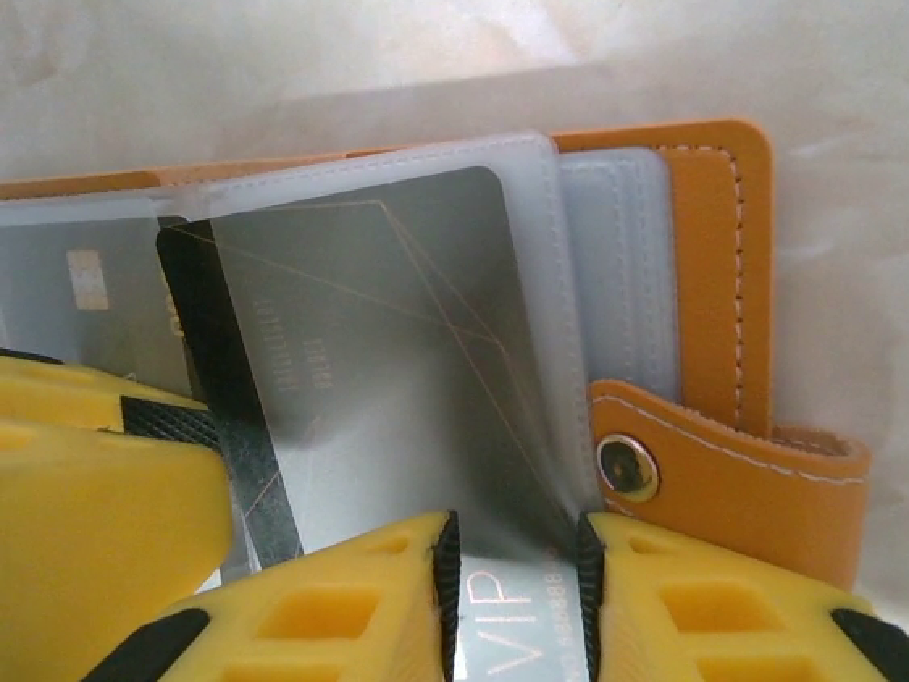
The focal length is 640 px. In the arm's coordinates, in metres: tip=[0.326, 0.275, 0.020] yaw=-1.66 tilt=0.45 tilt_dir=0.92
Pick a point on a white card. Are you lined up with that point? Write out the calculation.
White card: pixel (514, 644)
Spot straight below the gripper: (525, 536)
Error right in the picture ≈ -0.002 m
Error up in the picture ≈ -0.021 m
Picture right, in the arm's axes = (cos(yaw), sin(yaw)) = (cos(-1.66), sin(-1.66)) = (-0.089, -0.996)
Picture up, in the arm's axes = (-sin(yaw), cos(yaw)) = (0.996, -0.089)
Move = error right × picture right + error up × picture up = -0.002 × (-0.089, -0.996) + (-0.021) × (0.996, -0.089) = (-0.021, 0.004) m
New position = tip + move = (0.326, 0.275) + (-0.021, 0.004) = (0.305, 0.279) m
Distance to move = √((-0.021)² + 0.004²) = 0.021 m
Lined up (within 0.02 m)? 0.021 ≥ 0.02, so no
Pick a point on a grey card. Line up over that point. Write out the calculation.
Grey card: pixel (389, 345)
Spot straight below the gripper: (525, 536)
Error right in the picture ≈ -0.020 m
Error up in the picture ≈ 0.029 m
Picture right, in the arm's axes = (cos(yaw), sin(yaw)) = (cos(-1.66), sin(-1.66)) = (-0.089, -0.996)
Picture up, in the arm's axes = (-sin(yaw), cos(yaw)) = (0.996, -0.089)
Move = error right × picture right + error up × picture up = -0.020 × (-0.089, -0.996) + 0.029 × (0.996, -0.089) = (0.031, 0.017) m
New position = tip + move = (0.326, 0.275) + (0.031, 0.017) = (0.357, 0.292) m
Distance to move = √(0.031² + 0.017²) = 0.035 m
Lined up before moving (within 0.02 m)? 0.035 ≥ 0.02, so no
